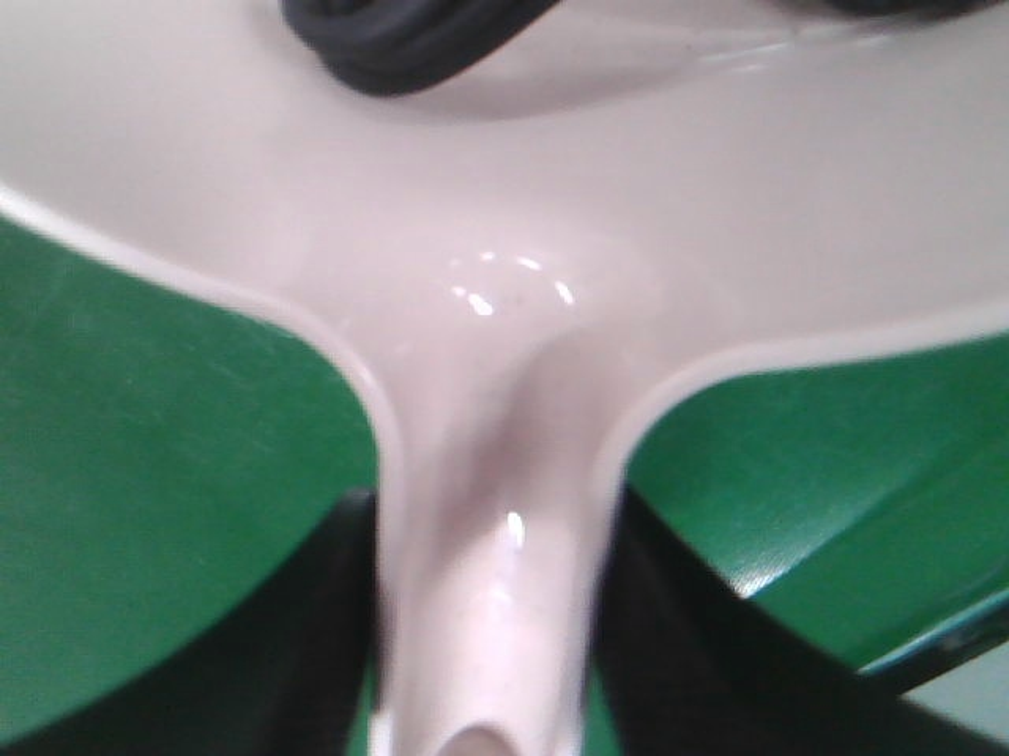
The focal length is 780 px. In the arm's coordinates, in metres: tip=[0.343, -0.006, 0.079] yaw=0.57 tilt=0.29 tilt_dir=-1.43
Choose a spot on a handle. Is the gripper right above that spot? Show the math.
Handle: pixel (489, 583)
Where the gripper would land: (483, 537)
Offset right in the picture ≈ 0.002 m
Offset up in the picture ≈ 0.007 m (measured parallel to the ground, though from here the point appears below the landing spot)
Picture right, in the arm's axes = (cos(yaw), sin(yaw)) = (cos(0.57), sin(0.57)) = (0.842, 0.540)
Picture up, in the arm's axes = (-sin(yaw), cos(yaw)) = (-0.540, 0.842)
Move = offset right * picture right + offset up * picture up = 0.002 * (0.842, 0.540) + 0.007 * (-0.540, 0.842) = (-0.002, 0.007) m
Goal = tip + move = (0.343, -0.006) + (-0.002, 0.007) = (0.341, 0.001) m
Distance to move = sqrt((-0.002)^2 + 0.007^2) = 0.007 m
Lined up (within 0.02 m)? 0.007 < 0.02, so yes
